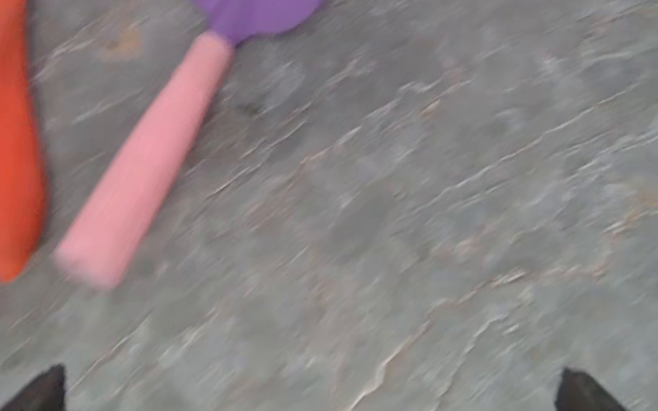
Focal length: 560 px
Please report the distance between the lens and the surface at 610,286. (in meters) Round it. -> 0.24 m
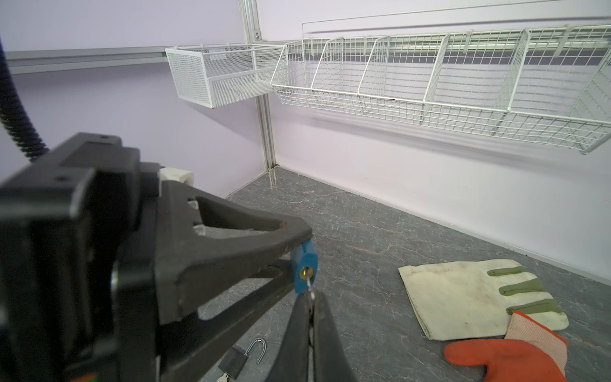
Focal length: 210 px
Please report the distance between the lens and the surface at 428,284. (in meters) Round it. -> 0.41 m
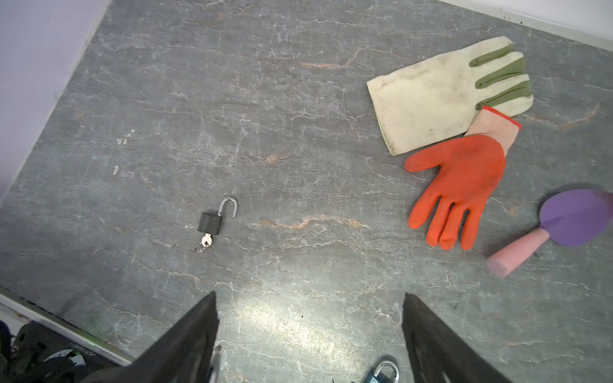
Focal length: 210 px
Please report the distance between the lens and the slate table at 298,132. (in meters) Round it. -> 0.36 m
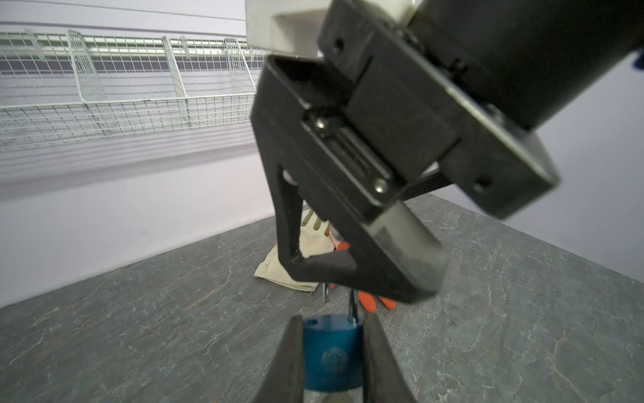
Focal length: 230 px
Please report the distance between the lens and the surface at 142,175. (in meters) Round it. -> 0.50 m
